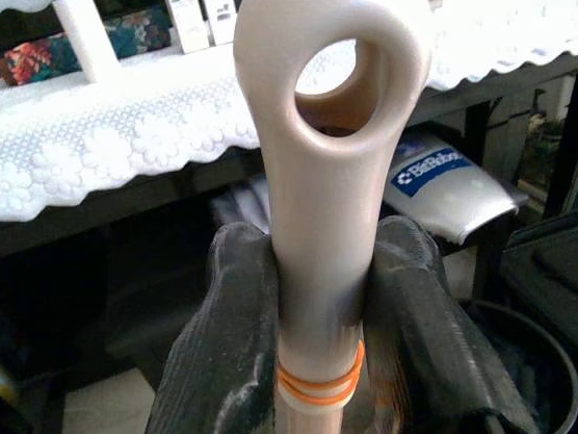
If I'm looking through this camera, how far away is the spot at pixel 549,9? I need it in millimeters. Digits only.
Answer: 584
the depth at the spot at pixel 212,125? I need it in millimeters. Digits only.
Answer: 503
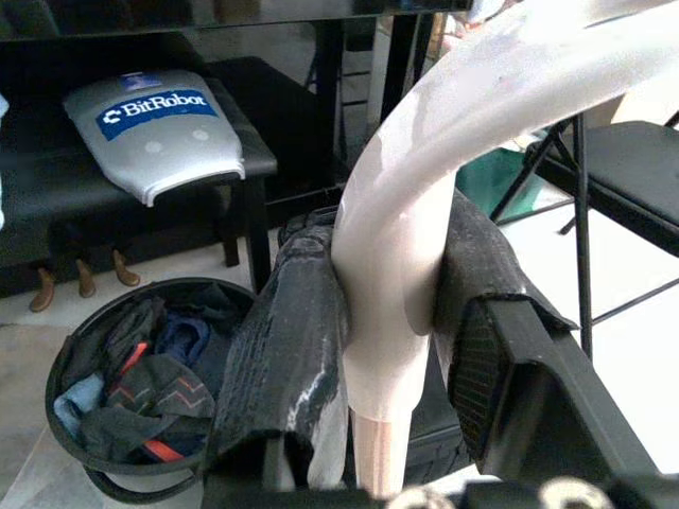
If I'm looking through this camera, how far away is the spot at pixel 275,164? I need it in millimeters. Digits only.
Answer: 582
the depth at the spot at pixel 116,265? I need it in millimeters. Digits only.
Answer: 924
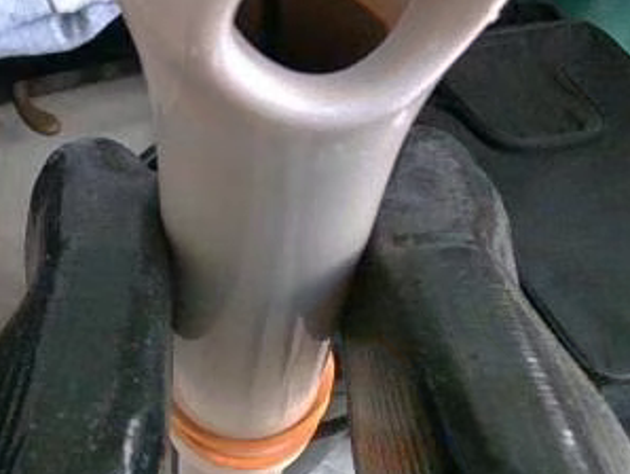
If I'm looking through this camera, how far away is the spot at pixel 9,41? I need it in millimeters. Digits only.
Answer: 489
the depth at the spot at pixel 571,123? I need it in millimeters. Digits only.
Answer: 930
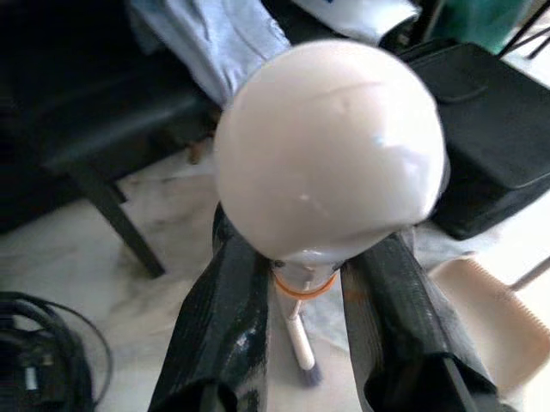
If I'm looking through this camera, how far away is the spot at pixel 387,16? I need it in millimeters. Digits only.
Answer: 555
the depth at the spot at pixel 445,233? I need it in millimeters. Digits only.
Answer: 868
